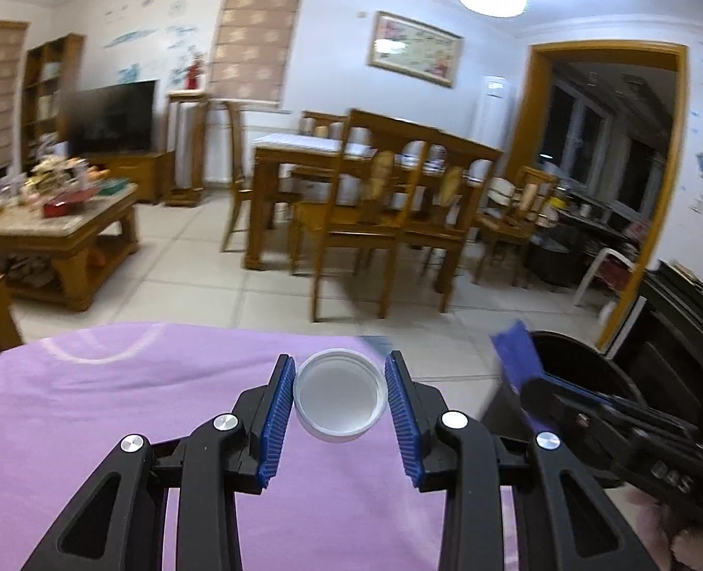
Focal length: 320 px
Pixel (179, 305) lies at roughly 147.1 centimetres from the camera.
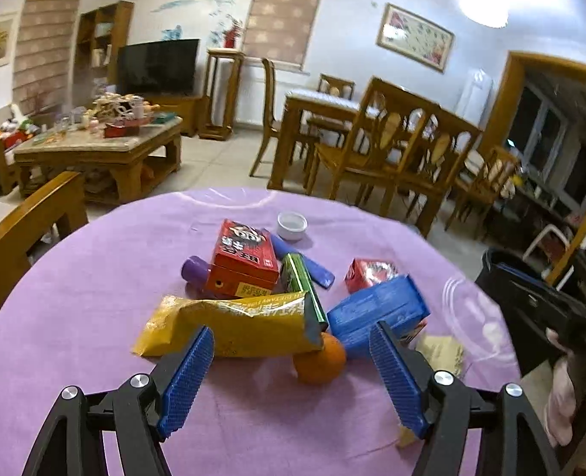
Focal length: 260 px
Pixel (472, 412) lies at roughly 5.4 centimetres from the camera.
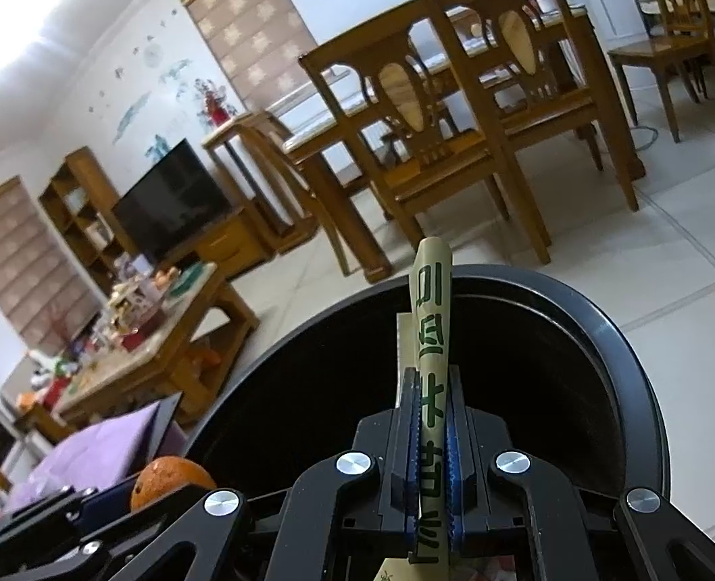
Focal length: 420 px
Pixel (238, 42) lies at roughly 298.5 centimetres from the camera.
